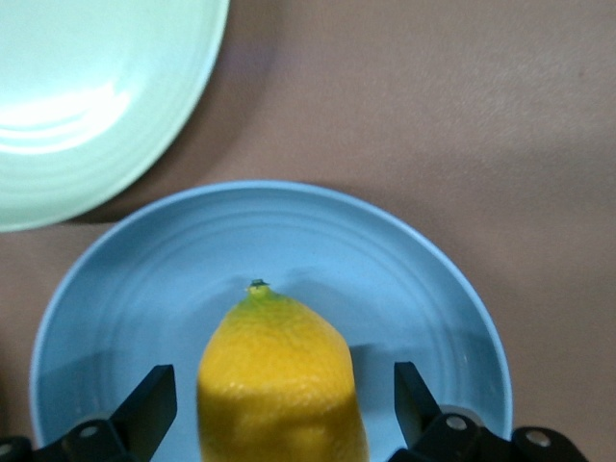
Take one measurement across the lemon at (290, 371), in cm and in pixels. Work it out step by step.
Physical span ≈ 5.5 cm
Opposite edges: (198, 371), (353, 371)
Span in pixels = 353 - 198 = 155 px
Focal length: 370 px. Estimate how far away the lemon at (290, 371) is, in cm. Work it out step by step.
Depth = focal length · physical span / span in pixels = 370 · 5.5 / 155 = 13.1 cm
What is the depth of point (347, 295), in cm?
15.5
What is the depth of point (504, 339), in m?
0.16
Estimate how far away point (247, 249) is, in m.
0.15
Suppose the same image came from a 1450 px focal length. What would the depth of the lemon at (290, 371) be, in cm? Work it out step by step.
Depth = focal length · physical span / span in pixels = 1450 · 5.5 / 155 = 51.5 cm
